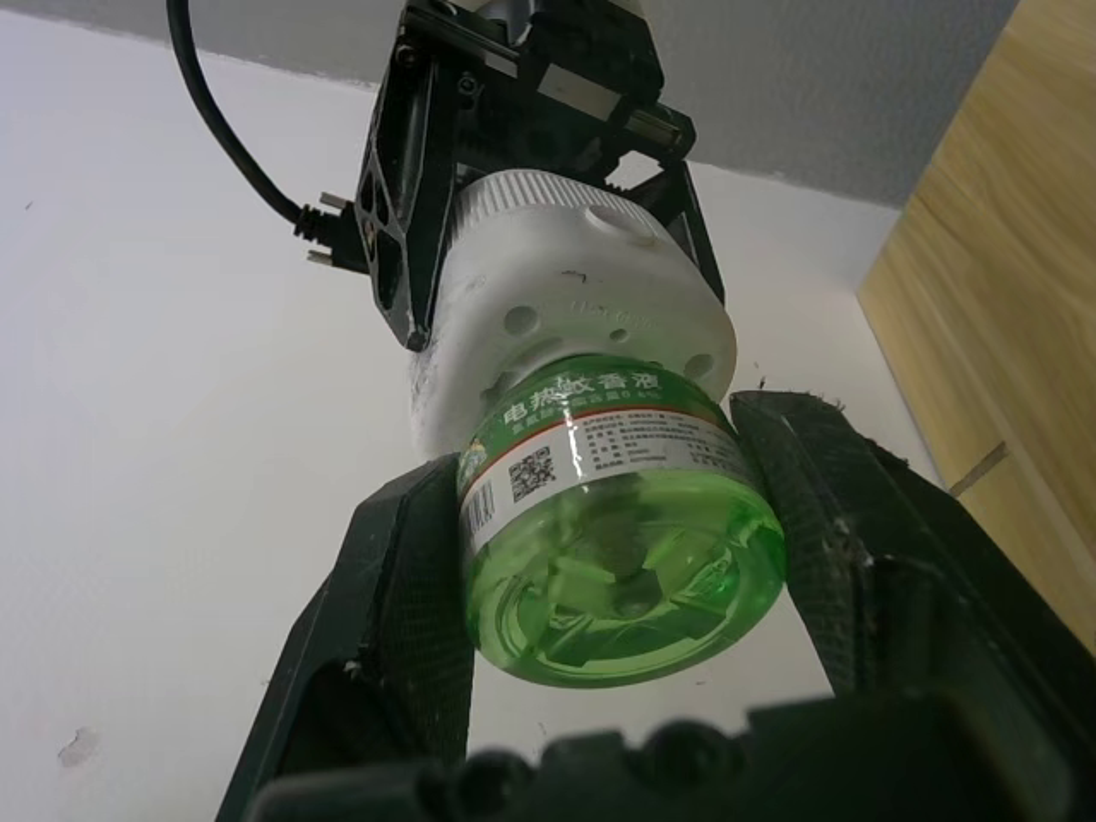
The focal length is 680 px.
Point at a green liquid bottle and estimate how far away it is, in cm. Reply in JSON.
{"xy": [613, 514], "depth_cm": 7.7}
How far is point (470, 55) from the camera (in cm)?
15.9
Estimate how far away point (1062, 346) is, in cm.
32.8
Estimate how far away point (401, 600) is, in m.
0.07
